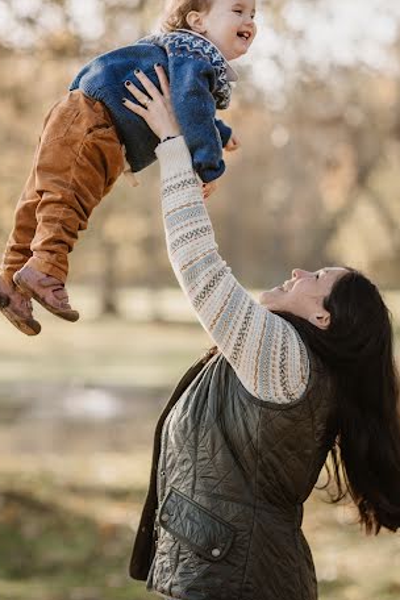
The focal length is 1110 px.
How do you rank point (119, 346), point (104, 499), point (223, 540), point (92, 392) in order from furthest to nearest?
point (119, 346) > point (92, 392) > point (104, 499) > point (223, 540)

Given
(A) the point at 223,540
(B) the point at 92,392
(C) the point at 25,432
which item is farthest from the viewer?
(B) the point at 92,392

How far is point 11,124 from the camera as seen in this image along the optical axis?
12043 mm

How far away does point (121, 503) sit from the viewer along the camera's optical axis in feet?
36.6

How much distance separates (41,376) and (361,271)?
22460 millimetres

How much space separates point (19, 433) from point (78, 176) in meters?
14.1

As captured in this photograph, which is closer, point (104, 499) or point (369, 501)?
point (369, 501)

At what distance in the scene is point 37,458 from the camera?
45.9 feet

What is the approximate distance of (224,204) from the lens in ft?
159

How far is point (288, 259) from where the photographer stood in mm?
42615

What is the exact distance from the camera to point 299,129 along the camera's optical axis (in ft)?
59.4

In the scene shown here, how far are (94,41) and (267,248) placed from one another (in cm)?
4510

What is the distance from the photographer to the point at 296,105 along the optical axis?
1501 cm

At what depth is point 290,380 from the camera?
2.66 metres

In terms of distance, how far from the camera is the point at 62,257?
2777mm

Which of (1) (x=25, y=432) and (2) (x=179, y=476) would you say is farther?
(1) (x=25, y=432)

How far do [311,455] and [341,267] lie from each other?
511 mm

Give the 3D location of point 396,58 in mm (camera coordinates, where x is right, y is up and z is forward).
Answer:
(3490, 4285, 19512)

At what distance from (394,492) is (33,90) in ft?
28.6

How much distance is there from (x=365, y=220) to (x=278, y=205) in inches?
271

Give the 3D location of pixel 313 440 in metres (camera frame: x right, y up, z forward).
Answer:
(0.28, -0.35, 2.75)

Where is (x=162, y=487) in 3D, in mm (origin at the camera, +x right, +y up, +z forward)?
(-95, -475, 2811)

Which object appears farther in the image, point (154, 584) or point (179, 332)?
point (179, 332)
